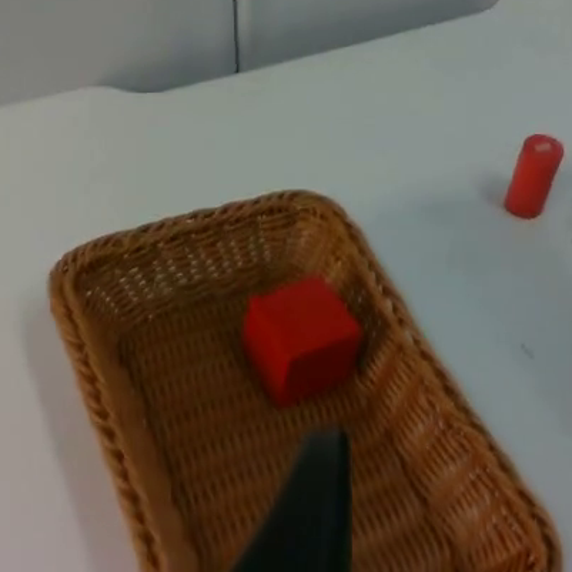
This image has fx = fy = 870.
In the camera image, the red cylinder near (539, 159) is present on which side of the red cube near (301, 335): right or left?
Right
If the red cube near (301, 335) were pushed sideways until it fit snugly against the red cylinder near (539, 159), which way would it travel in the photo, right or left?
Right
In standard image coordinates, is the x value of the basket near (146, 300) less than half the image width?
Yes
